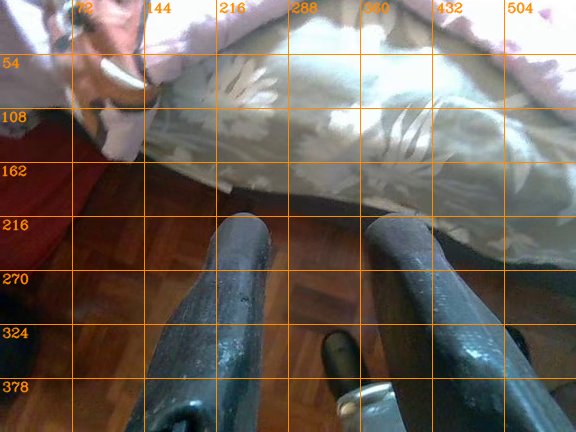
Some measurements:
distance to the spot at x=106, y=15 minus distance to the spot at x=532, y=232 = -61 mm
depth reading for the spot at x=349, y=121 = 259 mm
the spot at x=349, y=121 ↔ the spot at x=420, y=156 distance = 58 mm
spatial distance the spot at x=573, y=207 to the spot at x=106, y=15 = 347 mm
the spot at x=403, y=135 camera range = 254 mm
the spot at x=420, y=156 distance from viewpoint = 261 mm
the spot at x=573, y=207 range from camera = 253 mm
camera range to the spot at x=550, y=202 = 258 mm
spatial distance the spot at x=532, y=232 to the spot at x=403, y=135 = 145 mm
